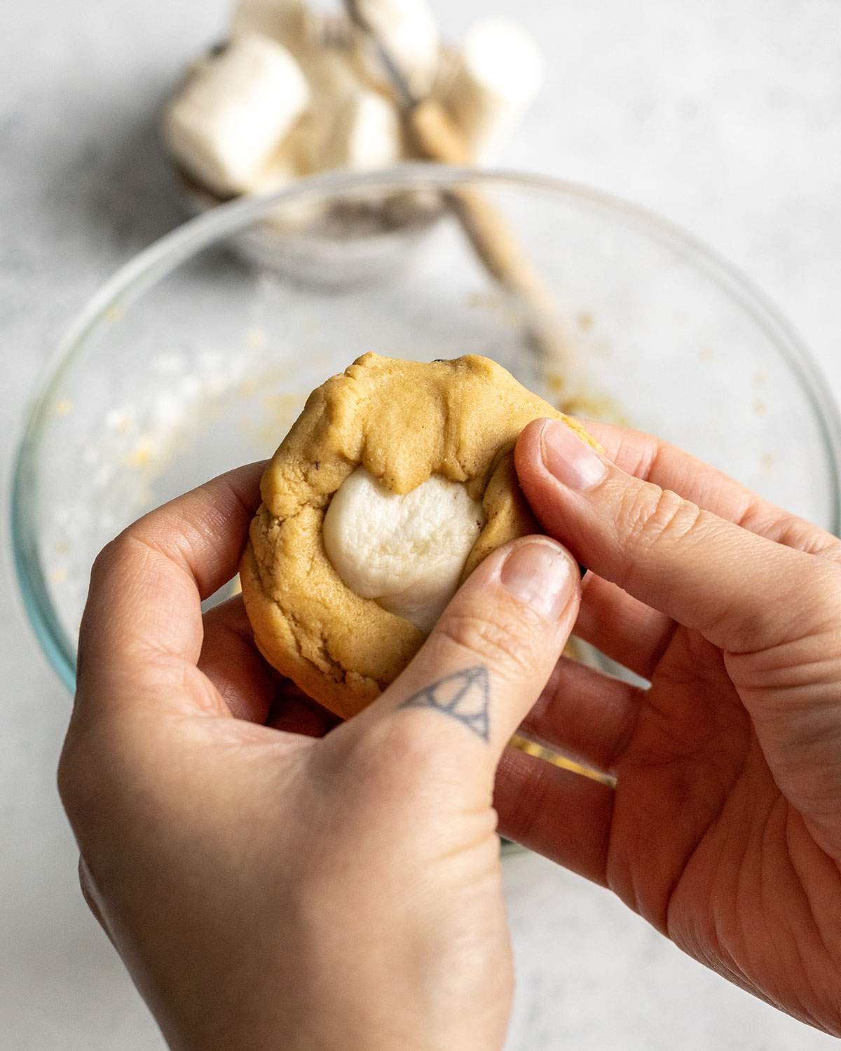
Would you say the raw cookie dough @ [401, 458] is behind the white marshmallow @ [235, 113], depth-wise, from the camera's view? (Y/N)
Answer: N
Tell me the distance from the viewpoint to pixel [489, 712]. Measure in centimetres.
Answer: 25.6 centimetres
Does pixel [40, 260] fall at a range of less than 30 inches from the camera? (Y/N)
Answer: Y
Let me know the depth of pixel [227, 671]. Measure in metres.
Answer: 0.327 metres
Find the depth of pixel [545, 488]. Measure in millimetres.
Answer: 275 millimetres
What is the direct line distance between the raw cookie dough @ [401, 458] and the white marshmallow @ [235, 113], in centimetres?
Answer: 17.5 centimetres
